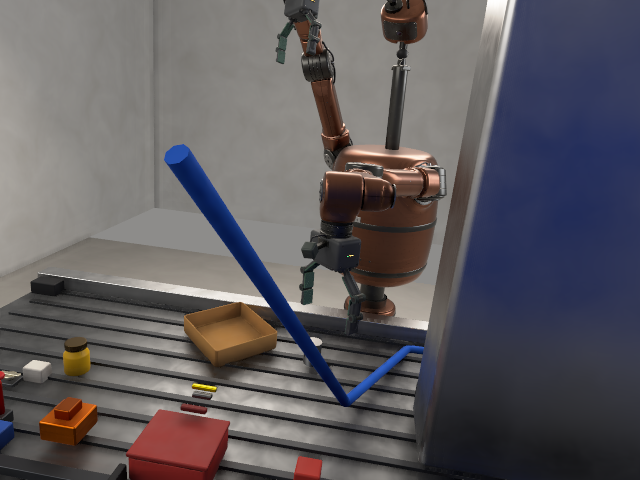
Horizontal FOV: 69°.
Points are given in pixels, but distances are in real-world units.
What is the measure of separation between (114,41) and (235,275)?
262.0 cm

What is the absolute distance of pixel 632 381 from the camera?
78.1cm

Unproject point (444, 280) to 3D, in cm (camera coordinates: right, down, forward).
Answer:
(22.9, 7.5, 85.6)

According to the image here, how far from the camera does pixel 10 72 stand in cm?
330.6

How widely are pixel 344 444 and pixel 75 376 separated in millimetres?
622

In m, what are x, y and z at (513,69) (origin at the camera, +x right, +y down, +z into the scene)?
(0.280, -0.247, 0.673)

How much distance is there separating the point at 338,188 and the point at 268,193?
4.77m

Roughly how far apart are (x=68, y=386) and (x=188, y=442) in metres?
0.38

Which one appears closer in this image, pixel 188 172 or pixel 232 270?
pixel 188 172

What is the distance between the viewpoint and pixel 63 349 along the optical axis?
1.15 m

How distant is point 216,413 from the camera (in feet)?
3.21

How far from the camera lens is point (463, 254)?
760 millimetres

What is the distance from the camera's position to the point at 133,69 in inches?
192.88

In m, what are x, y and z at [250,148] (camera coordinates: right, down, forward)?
(-0.811, -1.068, 5.425)

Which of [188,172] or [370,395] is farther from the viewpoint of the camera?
[370,395]

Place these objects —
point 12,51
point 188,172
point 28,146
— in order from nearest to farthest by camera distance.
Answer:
point 188,172 → point 12,51 → point 28,146

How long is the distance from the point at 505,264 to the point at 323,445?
0.50 metres

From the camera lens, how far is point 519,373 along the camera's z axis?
0.80 m

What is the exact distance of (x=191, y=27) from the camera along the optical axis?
513.5 cm

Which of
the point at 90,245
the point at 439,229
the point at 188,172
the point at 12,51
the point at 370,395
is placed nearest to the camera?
the point at 188,172

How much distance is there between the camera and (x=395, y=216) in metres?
1.57

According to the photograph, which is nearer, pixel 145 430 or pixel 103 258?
pixel 145 430

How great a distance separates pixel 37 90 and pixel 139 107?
157.7 cm
